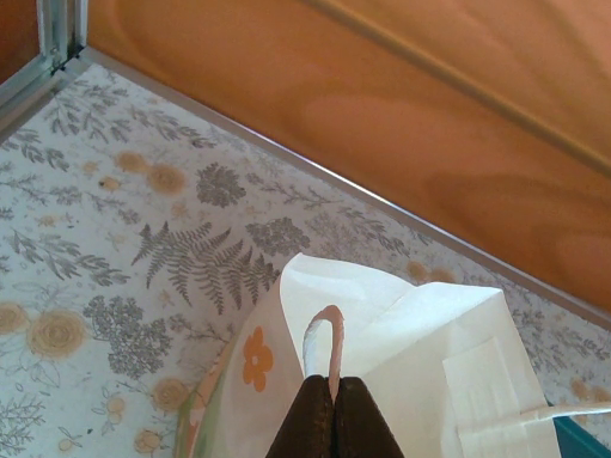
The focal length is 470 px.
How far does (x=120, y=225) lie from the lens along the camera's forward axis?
0.462 metres

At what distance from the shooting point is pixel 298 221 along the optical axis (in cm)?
55.1

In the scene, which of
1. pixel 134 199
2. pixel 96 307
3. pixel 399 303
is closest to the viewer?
pixel 399 303

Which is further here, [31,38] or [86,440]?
[31,38]

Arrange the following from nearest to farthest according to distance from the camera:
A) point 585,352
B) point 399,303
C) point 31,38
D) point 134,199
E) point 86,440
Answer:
1. point 399,303
2. point 86,440
3. point 134,199
4. point 31,38
5. point 585,352

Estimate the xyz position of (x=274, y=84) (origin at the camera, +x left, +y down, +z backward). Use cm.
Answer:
(3.8, -17.7, -57.6)

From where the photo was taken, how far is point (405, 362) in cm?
25.5

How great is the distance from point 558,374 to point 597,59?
377mm

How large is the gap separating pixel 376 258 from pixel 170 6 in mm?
376

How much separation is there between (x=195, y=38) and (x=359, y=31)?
0.645 feet

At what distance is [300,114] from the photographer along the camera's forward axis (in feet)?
1.953

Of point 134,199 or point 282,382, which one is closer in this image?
point 282,382

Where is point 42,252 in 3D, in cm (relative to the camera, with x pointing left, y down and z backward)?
(23.3, 2.1, -41.9)

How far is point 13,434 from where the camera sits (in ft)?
1.115

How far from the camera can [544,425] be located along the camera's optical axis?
0.637 ft

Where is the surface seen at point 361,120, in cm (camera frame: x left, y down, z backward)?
(-7.0, -13.5, -58.0)

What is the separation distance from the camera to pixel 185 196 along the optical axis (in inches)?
20.09

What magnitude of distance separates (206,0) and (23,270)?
0.338 m

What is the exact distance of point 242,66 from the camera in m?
0.569

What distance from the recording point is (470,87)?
0.514 meters

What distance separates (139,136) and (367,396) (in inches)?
20.05

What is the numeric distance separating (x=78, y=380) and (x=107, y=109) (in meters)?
0.305
